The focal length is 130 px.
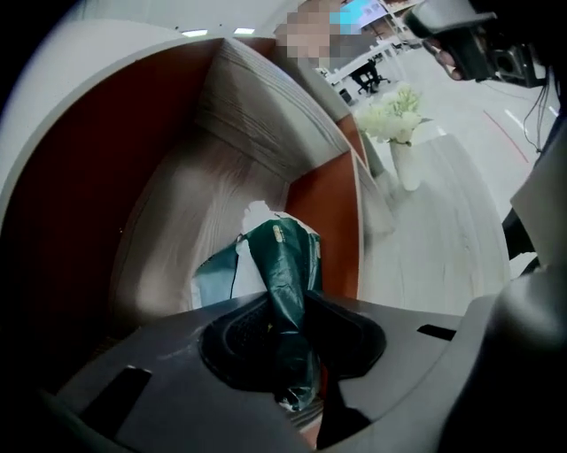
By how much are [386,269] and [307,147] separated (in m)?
0.410

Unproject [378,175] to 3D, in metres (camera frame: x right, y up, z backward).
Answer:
(0.377, 0.206, -0.470)

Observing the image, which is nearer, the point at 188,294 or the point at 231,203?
the point at 188,294

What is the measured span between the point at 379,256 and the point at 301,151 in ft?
1.305

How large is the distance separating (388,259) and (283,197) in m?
0.376

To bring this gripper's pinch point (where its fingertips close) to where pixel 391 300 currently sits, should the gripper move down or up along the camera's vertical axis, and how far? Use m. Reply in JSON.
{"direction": "down", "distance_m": 0.166}

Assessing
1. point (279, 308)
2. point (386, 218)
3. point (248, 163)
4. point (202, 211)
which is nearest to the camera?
point (279, 308)

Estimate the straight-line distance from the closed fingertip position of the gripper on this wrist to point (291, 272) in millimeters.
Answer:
25

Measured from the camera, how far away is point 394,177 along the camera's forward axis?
0.412 metres

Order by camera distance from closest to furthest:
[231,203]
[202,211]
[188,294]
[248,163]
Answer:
[188,294] → [202,211] → [231,203] → [248,163]

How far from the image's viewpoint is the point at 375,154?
407 millimetres

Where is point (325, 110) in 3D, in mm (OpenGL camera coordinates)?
(111, 335, -308)

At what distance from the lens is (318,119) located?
5.39 inches

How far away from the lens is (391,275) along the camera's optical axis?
1.080 ft

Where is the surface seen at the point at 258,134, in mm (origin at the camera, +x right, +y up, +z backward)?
(-42, 133, -172)

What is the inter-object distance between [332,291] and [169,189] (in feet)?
0.703

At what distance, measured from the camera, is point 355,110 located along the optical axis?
26.6 cm

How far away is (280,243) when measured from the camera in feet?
0.328

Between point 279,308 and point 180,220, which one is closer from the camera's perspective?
point 279,308

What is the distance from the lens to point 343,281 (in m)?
0.117

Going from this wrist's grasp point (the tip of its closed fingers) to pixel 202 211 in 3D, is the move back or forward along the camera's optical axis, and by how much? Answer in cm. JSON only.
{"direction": "forward", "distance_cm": 4.0}

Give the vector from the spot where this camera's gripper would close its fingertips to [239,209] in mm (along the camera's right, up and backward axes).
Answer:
(-75, 76, -73)

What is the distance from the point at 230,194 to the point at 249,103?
0.398 ft

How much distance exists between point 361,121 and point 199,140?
34.8 centimetres

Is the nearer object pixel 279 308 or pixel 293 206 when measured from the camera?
pixel 279 308

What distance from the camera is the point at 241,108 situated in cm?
13.3

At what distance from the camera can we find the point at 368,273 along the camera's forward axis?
0.384 metres
